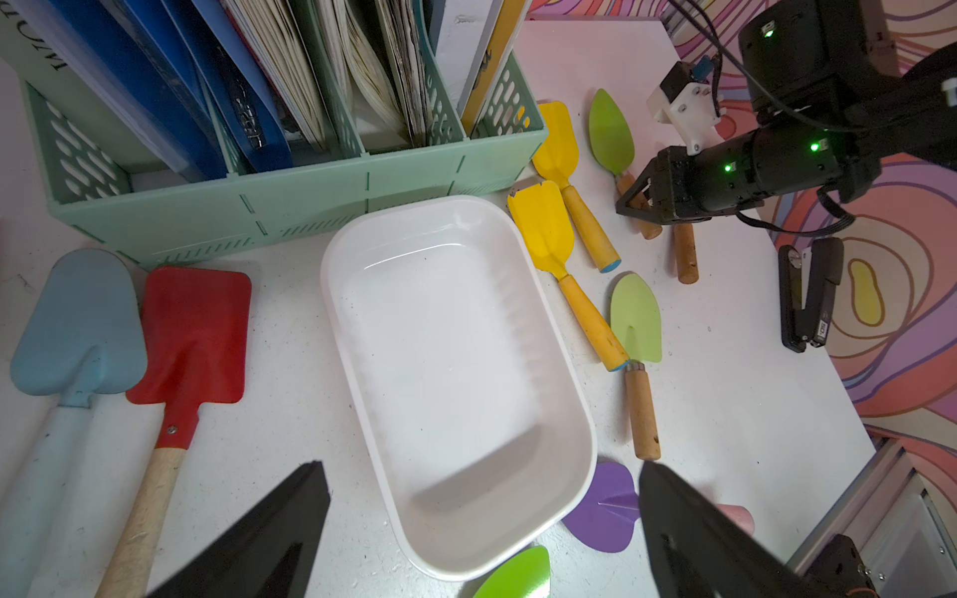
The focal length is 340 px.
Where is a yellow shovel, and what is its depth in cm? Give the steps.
Pixel: (536, 208)
Opposite edges: (529, 187), (601, 360)
Size in pixels = √((601 - 529)² + (360 - 187)²) = 187 px
Actual size ≈ 18.9 cm
Depth = focal length × actual size / size in pixels = 340 × 18.9 / 187 = 34.4 cm
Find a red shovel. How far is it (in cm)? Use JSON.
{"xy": [194, 302], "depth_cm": 24.7}
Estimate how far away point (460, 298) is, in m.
0.326
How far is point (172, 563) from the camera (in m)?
0.216
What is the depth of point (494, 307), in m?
0.334
